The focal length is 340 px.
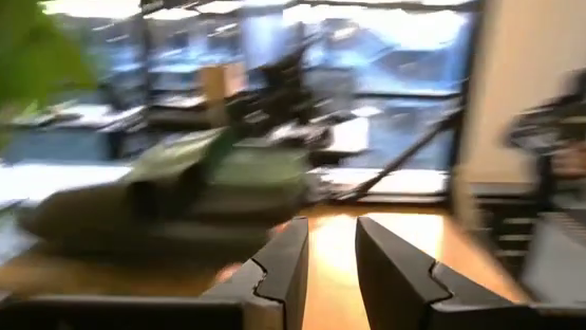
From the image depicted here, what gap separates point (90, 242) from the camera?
0.891 ft

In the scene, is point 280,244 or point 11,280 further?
point 11,280

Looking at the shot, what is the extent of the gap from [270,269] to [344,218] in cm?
72.9

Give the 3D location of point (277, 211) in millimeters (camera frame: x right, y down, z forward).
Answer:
(-18, 52, 387)

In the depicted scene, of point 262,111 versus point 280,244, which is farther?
point 262,111

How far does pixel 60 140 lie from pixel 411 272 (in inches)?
146.14

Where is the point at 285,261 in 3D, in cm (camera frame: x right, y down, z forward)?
(-0.2, 2.0, 7.2)

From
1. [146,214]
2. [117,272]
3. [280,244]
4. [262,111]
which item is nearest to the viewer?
[280,244]

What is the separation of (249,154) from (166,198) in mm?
247

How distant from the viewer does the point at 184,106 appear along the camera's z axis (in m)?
1.32

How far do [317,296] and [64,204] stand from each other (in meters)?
0.36

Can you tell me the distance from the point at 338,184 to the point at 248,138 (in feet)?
1.14

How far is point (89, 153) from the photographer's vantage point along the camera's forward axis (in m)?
3.08

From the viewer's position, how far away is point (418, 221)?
0.77 meters

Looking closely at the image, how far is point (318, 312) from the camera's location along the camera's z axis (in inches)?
18.62

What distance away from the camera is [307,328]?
44.4 centimetres

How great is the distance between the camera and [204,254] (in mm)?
275

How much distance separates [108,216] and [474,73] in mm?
824

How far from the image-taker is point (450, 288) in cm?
6.1

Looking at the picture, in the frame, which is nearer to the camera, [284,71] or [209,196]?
[209,196]

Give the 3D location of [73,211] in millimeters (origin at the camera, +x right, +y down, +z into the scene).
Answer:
(-175, 37, 275)

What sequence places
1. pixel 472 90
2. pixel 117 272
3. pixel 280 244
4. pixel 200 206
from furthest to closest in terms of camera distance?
pixel 472 90 > pixel 200 206 > pixel 117 272 > pixel 280 244

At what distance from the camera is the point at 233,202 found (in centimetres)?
40.5
